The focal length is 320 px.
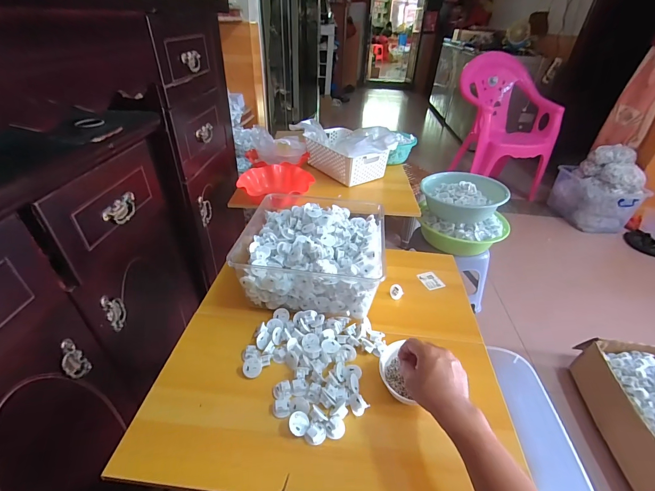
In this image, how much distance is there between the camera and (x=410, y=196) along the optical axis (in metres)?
1.11

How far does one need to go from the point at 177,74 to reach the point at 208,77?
16.2cm

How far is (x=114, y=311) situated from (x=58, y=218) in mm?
228

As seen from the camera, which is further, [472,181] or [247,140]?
[247,140]

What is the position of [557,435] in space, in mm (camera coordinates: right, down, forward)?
(532, 440, 737)

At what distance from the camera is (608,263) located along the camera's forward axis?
1692 mm

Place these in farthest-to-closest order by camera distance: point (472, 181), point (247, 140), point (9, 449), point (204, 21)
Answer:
point (247, 140), point (472, 181), point (204, 21), point (9, 449)

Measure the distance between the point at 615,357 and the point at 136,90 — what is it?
1470mm

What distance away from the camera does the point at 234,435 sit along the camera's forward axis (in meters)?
0.48

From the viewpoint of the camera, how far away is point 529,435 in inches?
31.78

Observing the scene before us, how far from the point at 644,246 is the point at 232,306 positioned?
6.572 ft

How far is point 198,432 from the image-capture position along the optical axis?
0.48m

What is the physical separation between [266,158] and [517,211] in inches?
64.69

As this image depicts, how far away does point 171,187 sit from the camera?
0.76 meters

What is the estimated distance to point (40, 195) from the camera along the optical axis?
44.1 cm

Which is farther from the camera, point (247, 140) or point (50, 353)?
point (247, 140)

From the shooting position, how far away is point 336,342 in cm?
59.9

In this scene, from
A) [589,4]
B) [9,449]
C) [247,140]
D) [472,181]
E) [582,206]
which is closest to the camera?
[9,449]

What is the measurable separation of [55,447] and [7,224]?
15.14 inches

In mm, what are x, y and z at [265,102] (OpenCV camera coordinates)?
(-359, -828, 1843)

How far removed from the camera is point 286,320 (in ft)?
2.10

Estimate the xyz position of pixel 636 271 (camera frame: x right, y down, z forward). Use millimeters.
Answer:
(1571, 134, 1622)

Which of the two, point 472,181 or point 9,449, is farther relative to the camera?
point 472,181
